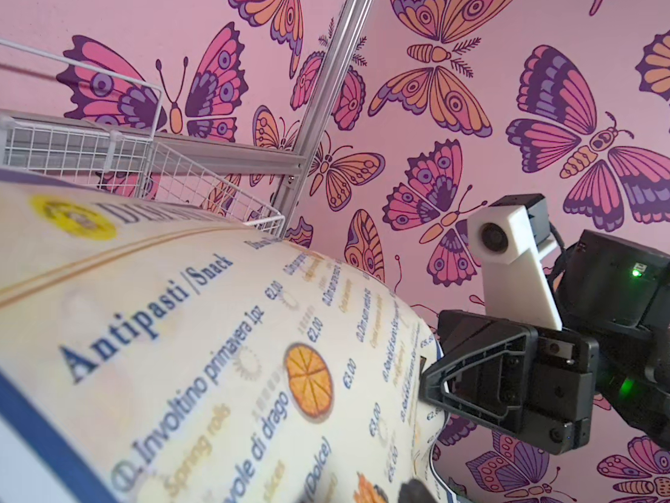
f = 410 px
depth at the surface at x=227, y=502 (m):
0.069
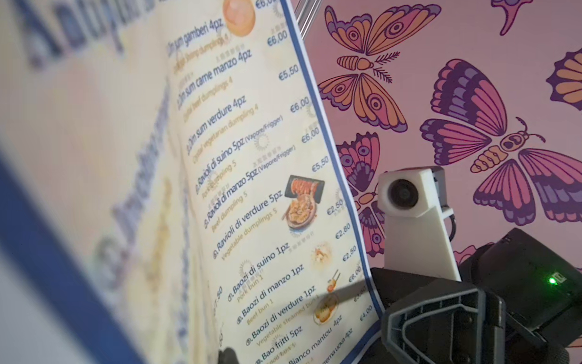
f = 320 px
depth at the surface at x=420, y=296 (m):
0.210
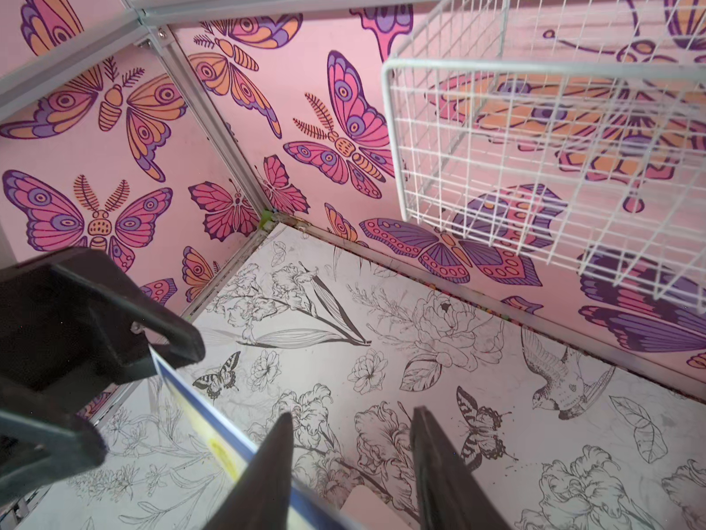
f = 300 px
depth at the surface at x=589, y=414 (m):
0.369
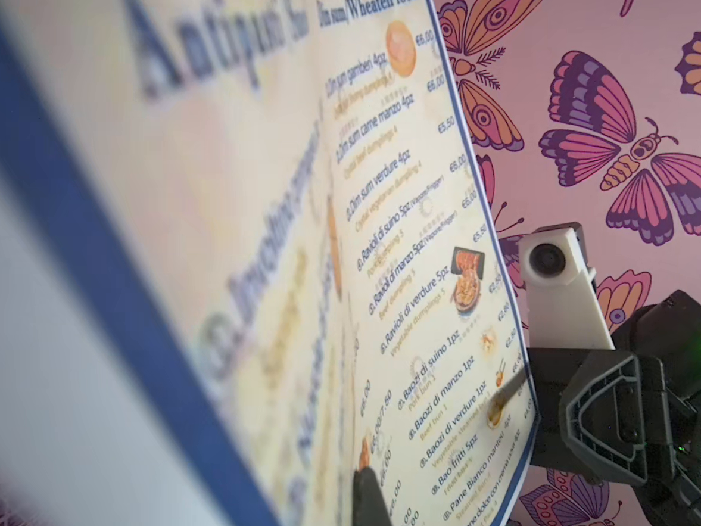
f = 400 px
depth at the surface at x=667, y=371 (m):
0.279
